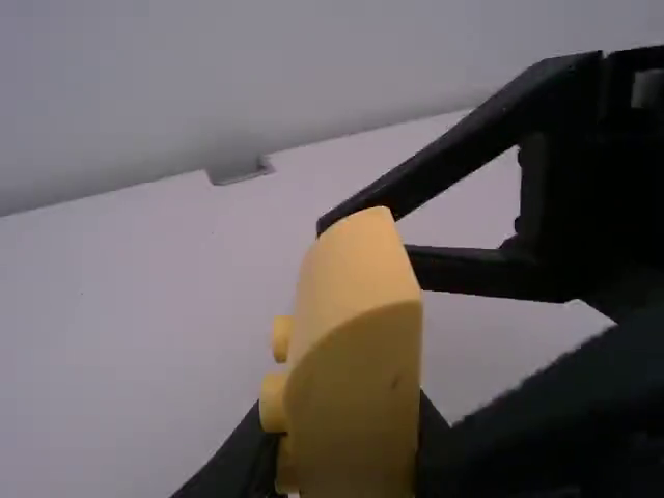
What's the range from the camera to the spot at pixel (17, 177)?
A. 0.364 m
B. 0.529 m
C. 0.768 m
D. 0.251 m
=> A
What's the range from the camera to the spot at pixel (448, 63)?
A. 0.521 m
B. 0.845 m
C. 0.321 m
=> A
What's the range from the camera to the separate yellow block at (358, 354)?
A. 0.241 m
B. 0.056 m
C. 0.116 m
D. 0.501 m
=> B
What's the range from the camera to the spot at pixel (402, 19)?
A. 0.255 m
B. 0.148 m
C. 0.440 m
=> C
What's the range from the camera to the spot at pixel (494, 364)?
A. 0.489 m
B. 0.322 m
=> B
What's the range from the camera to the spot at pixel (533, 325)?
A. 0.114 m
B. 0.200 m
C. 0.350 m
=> C
